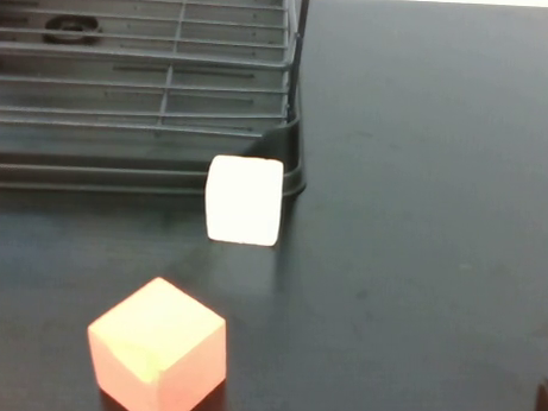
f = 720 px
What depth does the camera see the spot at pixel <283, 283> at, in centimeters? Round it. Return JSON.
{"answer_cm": 34}
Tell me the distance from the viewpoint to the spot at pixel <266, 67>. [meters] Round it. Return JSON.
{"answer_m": 0.43}
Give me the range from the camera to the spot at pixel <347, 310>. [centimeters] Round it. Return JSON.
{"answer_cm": 33}
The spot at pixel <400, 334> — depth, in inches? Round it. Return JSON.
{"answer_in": 13}
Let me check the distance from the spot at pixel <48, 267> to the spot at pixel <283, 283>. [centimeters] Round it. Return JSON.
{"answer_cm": 11}
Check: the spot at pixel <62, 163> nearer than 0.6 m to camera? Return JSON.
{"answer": true}
